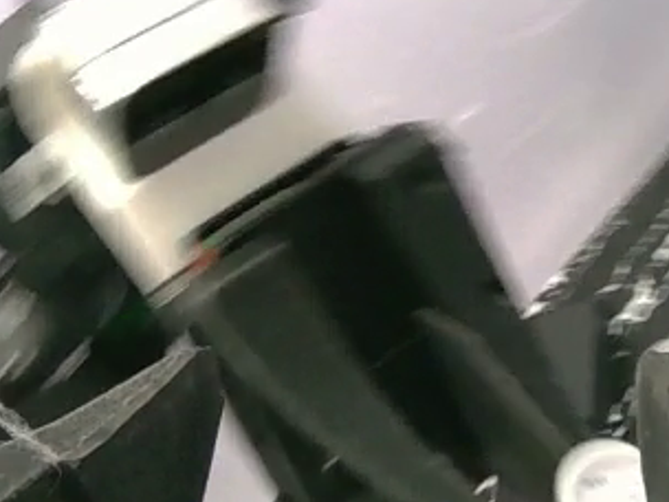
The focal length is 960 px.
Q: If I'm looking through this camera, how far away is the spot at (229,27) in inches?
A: About 7.8 inches.
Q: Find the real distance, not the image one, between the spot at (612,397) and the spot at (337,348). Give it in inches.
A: About 19.8 inches.
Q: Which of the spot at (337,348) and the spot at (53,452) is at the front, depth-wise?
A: The spot at (53,452).
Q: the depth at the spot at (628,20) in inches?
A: About 29.5 inches.
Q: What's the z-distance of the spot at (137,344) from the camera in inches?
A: About 12.5 inches.
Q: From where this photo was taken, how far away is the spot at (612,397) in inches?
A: About 26.4 inches.
